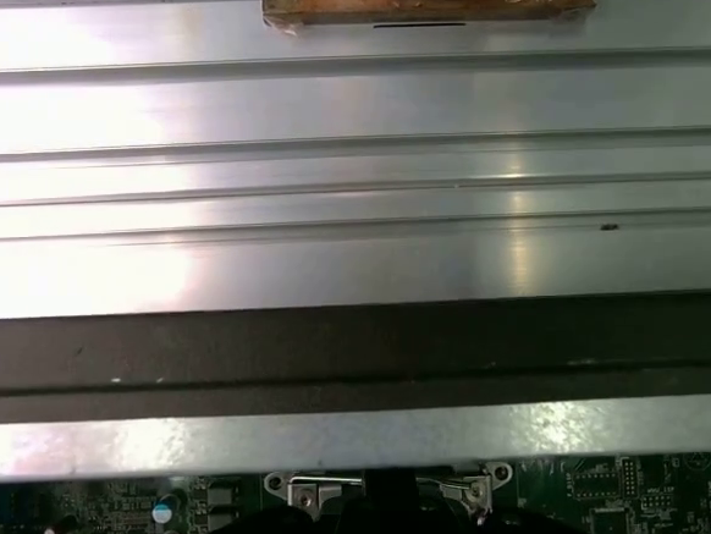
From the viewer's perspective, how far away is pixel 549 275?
242 millimetres

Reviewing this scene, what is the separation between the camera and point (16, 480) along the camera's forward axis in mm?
54

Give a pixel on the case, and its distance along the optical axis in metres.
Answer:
[360, 350], 0.054 metres

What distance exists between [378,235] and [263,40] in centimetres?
10.9

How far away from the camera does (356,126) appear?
238 millimetres

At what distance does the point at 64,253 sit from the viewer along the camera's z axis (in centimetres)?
23.5

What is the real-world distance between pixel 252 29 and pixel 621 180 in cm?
19.7

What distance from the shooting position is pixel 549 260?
0.796 feet

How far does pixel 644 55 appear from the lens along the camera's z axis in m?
0.239

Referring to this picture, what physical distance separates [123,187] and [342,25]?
0.132 meters

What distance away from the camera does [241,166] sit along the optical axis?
0.779ft

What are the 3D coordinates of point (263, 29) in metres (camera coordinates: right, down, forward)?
(-0.044, -0.114, 0.236)

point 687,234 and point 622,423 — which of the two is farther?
point 687,234

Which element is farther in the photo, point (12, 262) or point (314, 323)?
point (12, 262)

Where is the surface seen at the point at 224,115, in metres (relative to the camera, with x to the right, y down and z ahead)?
(-0.063, -0.073, 0.236)

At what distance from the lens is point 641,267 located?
0.244 metres

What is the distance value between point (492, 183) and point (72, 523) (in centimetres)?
24.0

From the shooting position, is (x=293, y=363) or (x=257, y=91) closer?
(x=293, y=363)

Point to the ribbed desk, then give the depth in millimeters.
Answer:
(360,168), 239 millimeters
